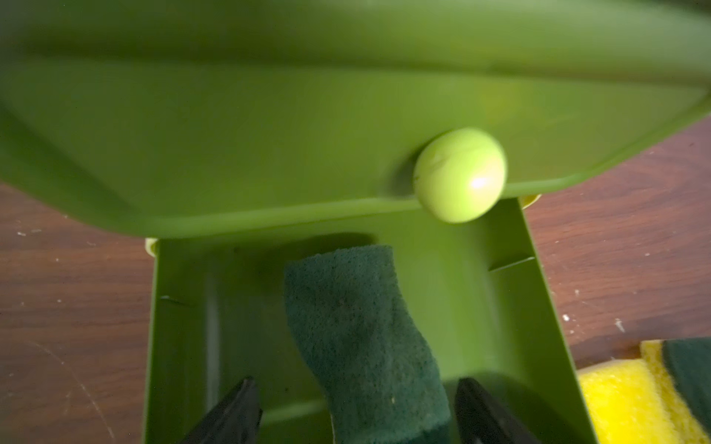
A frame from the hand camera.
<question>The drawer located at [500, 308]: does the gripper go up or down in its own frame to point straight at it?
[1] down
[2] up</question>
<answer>1</answer>
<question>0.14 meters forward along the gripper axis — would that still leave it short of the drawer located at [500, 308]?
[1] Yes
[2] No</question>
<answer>2</answer>
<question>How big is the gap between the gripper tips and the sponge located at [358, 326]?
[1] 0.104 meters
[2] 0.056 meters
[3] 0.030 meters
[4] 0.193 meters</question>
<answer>3</answer>
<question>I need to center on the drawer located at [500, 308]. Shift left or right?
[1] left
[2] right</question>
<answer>2</answer>
